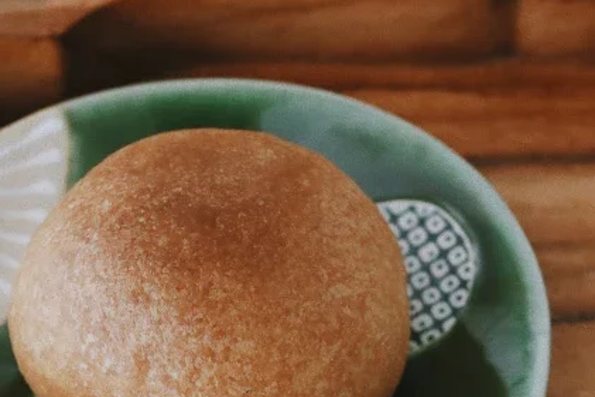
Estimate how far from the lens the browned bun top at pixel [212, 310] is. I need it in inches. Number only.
14.2
